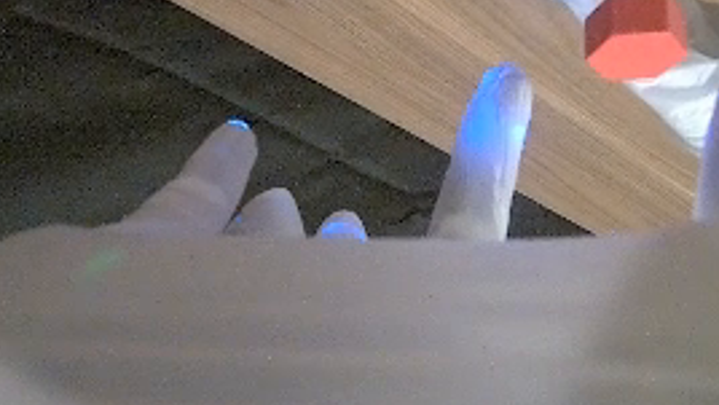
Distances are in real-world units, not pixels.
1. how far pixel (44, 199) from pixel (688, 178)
20.2 in
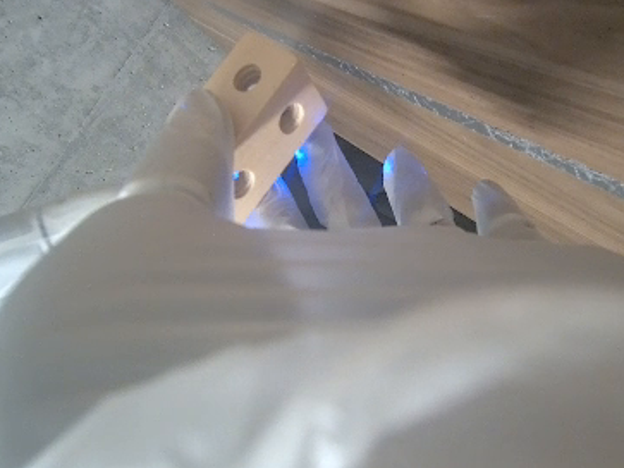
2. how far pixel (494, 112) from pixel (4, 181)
30.0 in
